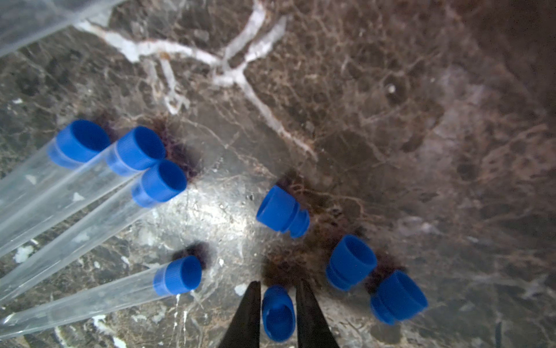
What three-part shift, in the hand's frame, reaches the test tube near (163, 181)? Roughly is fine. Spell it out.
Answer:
Two inches left, two inches up, zero inches forward
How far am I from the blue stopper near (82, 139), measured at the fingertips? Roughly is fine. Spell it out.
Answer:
Four inches
